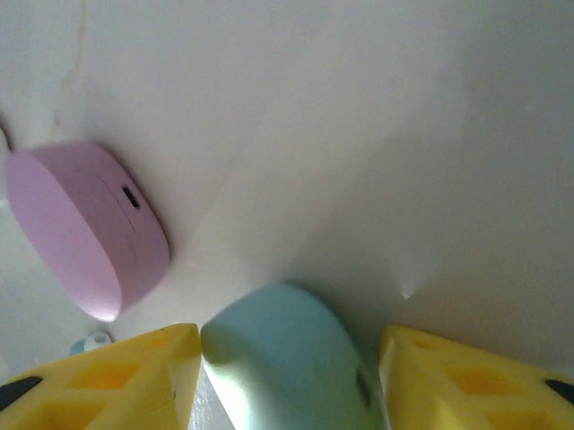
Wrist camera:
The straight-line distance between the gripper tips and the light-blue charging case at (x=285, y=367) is 1.6 centimeters.
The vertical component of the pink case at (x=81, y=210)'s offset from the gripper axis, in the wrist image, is 3.0 centimeters up.
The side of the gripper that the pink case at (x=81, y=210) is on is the left.
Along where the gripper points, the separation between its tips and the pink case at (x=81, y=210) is 1.7 centimeters.
